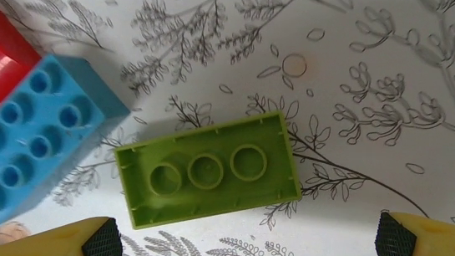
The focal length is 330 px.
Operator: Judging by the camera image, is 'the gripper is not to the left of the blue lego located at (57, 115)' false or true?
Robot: true
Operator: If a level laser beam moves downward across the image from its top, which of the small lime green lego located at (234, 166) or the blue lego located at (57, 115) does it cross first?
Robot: the blue lego
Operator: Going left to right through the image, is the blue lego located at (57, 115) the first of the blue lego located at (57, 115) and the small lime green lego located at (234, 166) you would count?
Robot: yes
